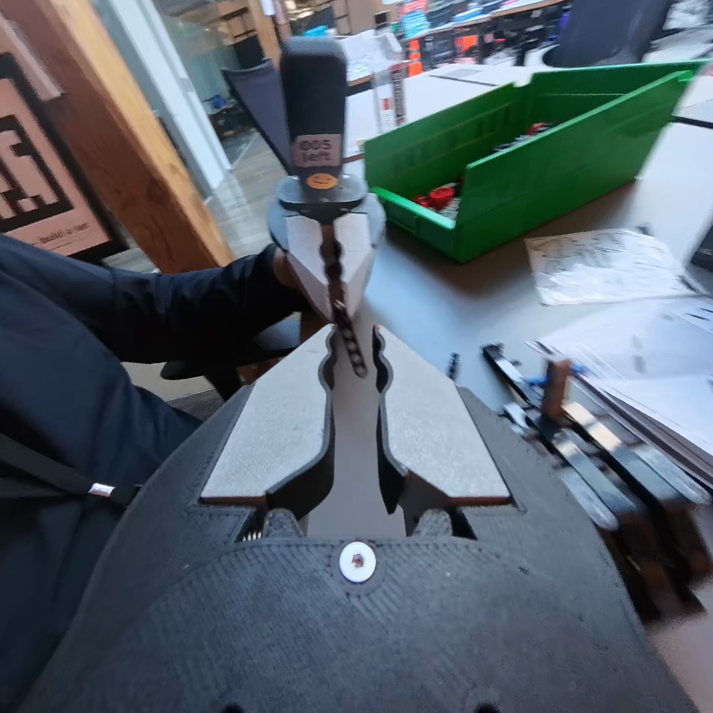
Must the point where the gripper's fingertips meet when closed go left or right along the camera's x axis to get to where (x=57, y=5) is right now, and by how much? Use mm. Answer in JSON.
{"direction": "left", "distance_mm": 558}

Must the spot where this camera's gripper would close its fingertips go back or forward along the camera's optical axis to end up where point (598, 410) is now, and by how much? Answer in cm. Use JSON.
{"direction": "forward", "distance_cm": 4.1}

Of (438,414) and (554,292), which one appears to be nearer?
(438,414)

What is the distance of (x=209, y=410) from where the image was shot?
1.343 meters

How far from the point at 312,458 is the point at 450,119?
1.689ft

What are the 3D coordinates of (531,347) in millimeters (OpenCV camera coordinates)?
(140, -8, 239)

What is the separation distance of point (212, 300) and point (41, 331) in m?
0.160

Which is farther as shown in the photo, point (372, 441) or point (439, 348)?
point (439, 348)

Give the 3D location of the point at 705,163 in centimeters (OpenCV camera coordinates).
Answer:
(41.2, -22.7, 35.3)

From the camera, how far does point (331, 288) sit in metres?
0.191

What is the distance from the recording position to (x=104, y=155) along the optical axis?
706 millimetres

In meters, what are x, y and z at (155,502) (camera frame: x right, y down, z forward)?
(-0.042, 0.030, 0.062)

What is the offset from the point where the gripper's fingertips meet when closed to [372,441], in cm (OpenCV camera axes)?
(1.2, 7.6, 6.5)

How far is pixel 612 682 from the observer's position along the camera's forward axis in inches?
1.52

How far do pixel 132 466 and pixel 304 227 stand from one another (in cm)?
27.0

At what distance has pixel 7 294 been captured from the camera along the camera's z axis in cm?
29.0

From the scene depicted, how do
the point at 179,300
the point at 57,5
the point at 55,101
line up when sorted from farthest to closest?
the point at 55,101
the point at 57,5
the point at 179,300

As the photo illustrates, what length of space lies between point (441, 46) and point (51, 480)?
6262 mm

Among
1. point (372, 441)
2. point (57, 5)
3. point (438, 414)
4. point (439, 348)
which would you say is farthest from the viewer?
point (57, 5)

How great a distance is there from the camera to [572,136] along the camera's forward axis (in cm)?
27.4

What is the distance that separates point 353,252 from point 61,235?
0.663 m

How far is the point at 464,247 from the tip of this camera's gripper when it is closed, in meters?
0.220

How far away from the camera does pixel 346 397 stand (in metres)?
0.251

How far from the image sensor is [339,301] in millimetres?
191

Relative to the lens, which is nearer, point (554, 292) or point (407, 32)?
point (554, 292)

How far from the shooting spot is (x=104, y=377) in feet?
1.086

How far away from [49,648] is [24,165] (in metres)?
0.710
